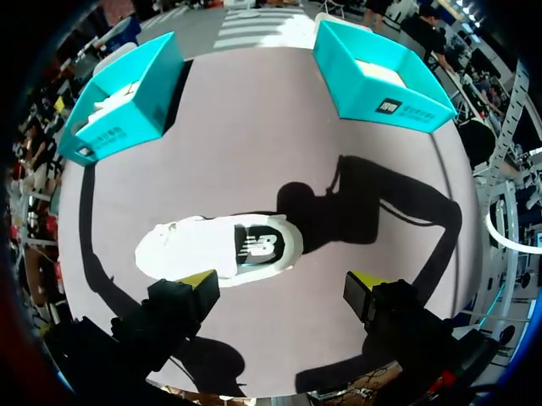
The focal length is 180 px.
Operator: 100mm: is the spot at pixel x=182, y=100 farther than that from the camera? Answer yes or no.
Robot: Yes.
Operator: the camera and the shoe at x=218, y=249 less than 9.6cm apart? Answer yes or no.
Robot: No.
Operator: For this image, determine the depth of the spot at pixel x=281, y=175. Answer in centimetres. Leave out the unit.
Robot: 32.5
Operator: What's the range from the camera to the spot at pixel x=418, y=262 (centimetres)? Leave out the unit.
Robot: 32.3
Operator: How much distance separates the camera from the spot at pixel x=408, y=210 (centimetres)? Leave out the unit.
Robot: 34.2
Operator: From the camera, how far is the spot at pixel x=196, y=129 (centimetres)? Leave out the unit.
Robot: 32.5
